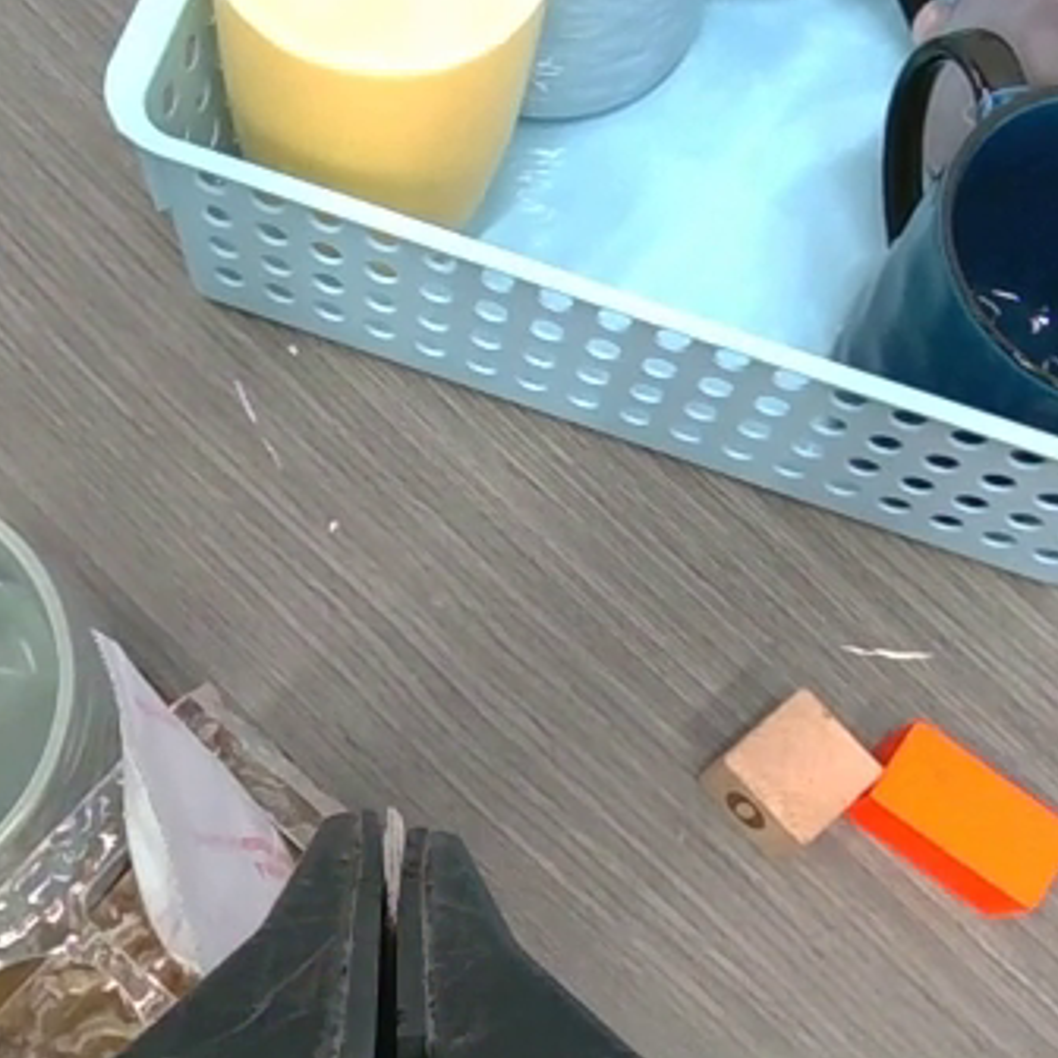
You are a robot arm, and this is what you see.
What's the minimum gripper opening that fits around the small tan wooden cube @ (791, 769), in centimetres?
Around 3.5 centimetres, I'd say.

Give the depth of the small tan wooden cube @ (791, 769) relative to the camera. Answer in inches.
13.5 inches, roughly.

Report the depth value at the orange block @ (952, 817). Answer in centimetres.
Close to 34.7 centimetres.

